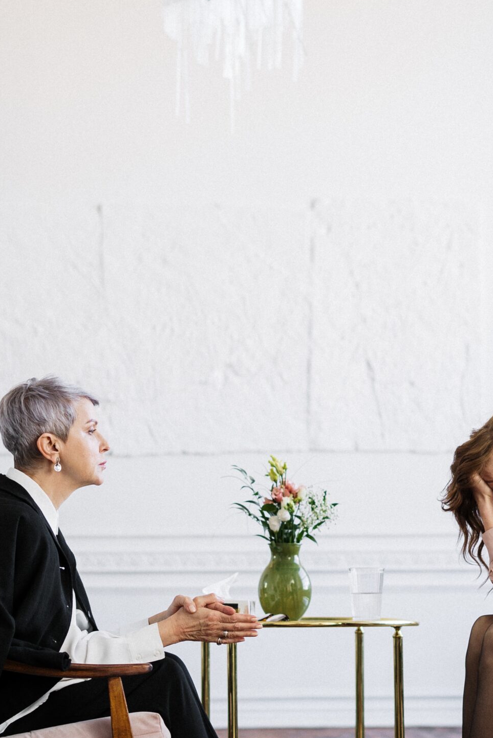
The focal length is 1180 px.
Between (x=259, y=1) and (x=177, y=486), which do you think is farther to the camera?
(x=177, y=486)

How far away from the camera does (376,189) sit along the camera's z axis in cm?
604

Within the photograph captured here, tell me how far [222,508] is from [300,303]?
3.58ft

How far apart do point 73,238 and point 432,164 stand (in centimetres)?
185

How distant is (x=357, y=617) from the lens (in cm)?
327

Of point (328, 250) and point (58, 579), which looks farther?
point (328, 250)

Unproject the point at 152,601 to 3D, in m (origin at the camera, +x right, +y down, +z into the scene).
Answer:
(-0.46, 1.13, 5.70)

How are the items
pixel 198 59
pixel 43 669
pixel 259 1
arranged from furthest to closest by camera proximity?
pixel 198 59 → pixel 259 1 → pixel 43 669

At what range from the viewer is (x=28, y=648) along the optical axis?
2523 mm

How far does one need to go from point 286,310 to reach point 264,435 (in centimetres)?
63

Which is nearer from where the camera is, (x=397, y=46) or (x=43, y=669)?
(x=43, y=669)

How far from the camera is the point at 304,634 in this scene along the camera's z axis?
5712mm

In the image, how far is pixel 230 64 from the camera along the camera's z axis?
13.2 feet

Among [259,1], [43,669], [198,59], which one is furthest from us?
[198,59]

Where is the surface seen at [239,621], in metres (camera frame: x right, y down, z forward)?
(-0.02, 0.60, 2.75)

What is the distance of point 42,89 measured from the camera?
6017 mm

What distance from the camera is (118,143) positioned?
19.7 ft

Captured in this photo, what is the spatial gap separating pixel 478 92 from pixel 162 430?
2364 mm

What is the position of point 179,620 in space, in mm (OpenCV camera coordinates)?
(-156, 587, 2733)

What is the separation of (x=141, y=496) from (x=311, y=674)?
1.20 metres

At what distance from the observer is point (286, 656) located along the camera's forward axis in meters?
5.69

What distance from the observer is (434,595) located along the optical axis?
5764 mm

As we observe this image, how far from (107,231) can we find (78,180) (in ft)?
0.96
